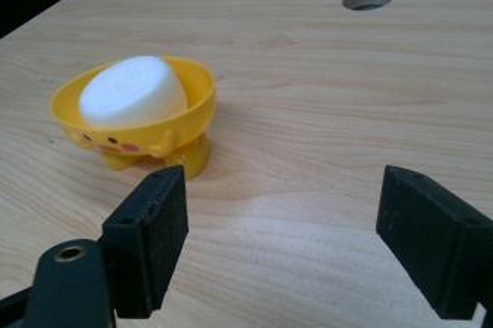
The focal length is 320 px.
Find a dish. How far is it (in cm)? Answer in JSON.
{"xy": [161, 138], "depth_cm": 18.7}
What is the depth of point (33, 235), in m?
0.224
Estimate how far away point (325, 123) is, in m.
0.229
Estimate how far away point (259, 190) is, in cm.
20.5
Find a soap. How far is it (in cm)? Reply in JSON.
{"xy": [131, 91], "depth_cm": 19.2}
